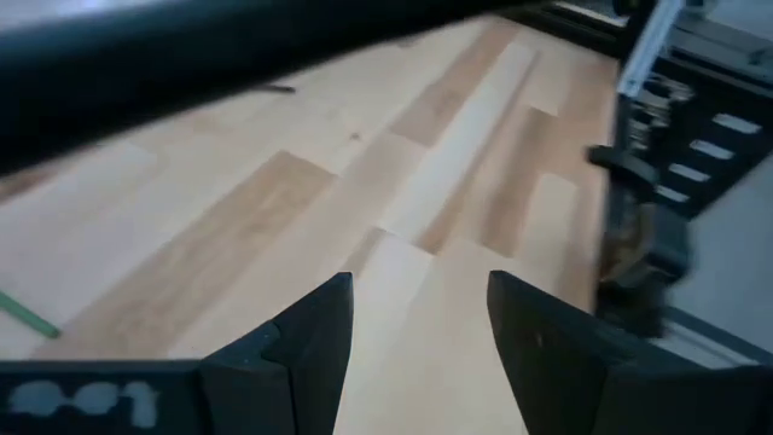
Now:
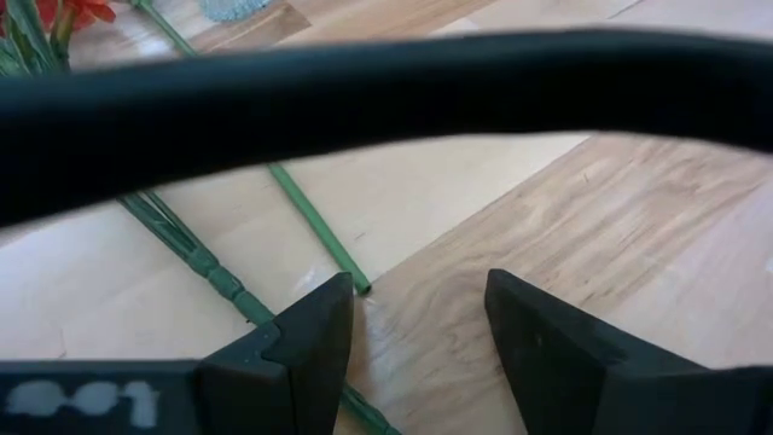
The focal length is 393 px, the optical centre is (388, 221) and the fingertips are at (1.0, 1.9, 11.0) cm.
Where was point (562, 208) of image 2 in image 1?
[189, 257]
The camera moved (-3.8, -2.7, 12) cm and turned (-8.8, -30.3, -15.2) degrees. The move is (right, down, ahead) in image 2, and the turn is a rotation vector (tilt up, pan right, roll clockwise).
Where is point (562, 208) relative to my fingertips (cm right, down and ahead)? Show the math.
Match in image 1: (189, 257)
Lens distortion: small
Corrected for the turn = (189, 257) rotated by (8.8, 30.3, 15.2) degrees = (415, 173)
Shift in x = 415 - 562 = -147 px
Pixels from centre = 415 - 388 = 27 px
Depth = (focal length * move right - pixels from centre * move ahead) / shift = (393 * (-3.8) - 27 * 12) / (-147) = (-1493.4 - 324) / (-147) = -1817.4 / (-147) = 12.4 cm
Right of the camera = (x - centre x) * depth / focal length = (562 - 388) * 12.4 / 393 = 5.5 cm
Down from the camera = (y - centre y) * depth / focal length = (208 - 221) * 12.4 / 393 = -0.4 cm
Offset = (right, down, depth) - fingertips = (5.5, -0.4, 12.4) - (1.0, 1.9, 11.0) = (4.5, -2.3, 1.4) cm
Is that point where the fingertips would close? no
